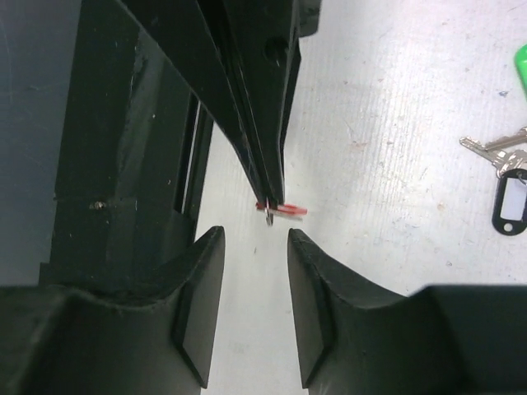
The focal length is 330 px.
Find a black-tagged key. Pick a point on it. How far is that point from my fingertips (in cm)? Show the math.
Where the fingertips would meet: at (255, 237), depth ~ 14.9 cm
Black-tagged key: at (509, 216), depth ~ 23.3 cm
Forward = object depth - fingertip depth = 23.3 - 14.9 = 8.4 cm
Right of the fingertips ~ 18.3 cm
Down from the fingertips ~ -0.5 cm
Distance = sqrt(forward**2 + right**2 + down**2) = sqrt(8.4**2 + 18.3**2 + (-0.5)**2) = 20.1 cm
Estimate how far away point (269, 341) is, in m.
0.27
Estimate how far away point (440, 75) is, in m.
0.25
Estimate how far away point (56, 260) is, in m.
0.32
